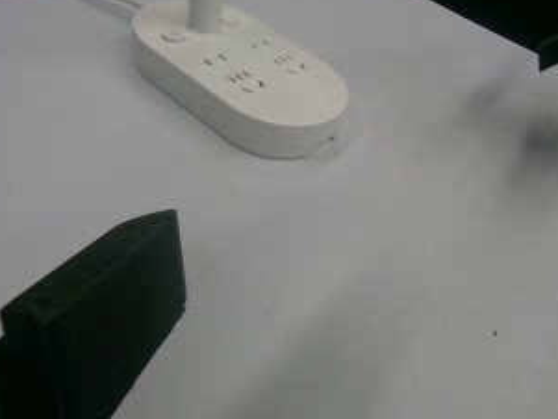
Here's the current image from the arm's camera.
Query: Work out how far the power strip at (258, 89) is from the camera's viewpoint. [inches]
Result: It's roughly 10.6 inches from the lens.
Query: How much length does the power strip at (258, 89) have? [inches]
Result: 6.9 inches end to end.
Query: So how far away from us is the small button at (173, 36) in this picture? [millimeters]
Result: That's 283 millimeters.
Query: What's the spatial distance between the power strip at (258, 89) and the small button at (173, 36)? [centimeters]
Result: Close to 7.7 centimeters.
